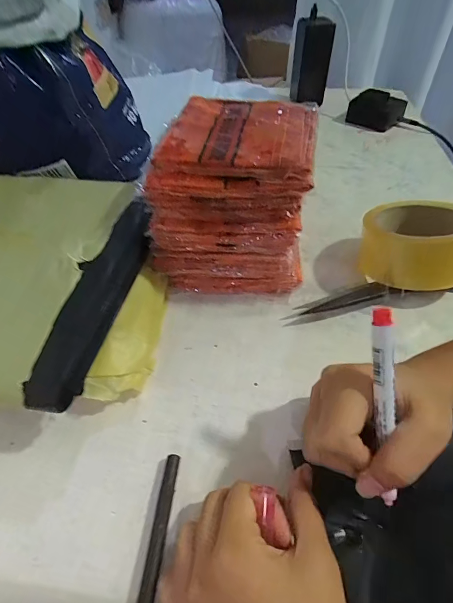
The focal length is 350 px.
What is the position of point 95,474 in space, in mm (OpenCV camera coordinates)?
(-88, 117, 238)

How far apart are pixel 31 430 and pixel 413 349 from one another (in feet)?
1.009

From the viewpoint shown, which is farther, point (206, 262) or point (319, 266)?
point (319, 266)

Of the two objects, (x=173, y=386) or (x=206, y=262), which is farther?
(x=206, y=262)

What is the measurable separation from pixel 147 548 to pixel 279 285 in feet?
0.742

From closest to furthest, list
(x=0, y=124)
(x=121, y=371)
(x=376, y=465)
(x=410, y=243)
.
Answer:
1. (x=376, y=465)
2. (x=121, y=371)
3. (x=410, y=243)
4. (x=0, y=124)

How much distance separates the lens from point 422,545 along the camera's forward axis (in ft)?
0.713

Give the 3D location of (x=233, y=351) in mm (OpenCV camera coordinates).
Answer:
(6, 43, 305)

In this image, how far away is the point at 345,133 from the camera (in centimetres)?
59.9

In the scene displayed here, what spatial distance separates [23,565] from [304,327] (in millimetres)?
255

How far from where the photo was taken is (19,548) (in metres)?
0.207

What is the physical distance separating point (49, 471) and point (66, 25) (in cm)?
40.1

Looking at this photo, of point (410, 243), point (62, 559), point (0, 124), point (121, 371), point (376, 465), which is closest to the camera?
point (376, 465)

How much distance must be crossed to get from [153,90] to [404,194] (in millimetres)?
657

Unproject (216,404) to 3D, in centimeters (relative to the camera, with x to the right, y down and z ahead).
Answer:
(-0.8, 7.9, 27.0)

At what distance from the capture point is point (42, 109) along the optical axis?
34.6cm

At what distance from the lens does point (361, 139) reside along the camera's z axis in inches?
22.67

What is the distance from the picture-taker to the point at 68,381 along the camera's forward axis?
0.801ft

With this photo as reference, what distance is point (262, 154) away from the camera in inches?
10.57

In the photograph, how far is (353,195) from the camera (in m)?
0.469

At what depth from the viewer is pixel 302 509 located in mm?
195

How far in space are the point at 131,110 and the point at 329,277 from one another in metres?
0.317

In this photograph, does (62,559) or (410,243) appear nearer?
(62,559)
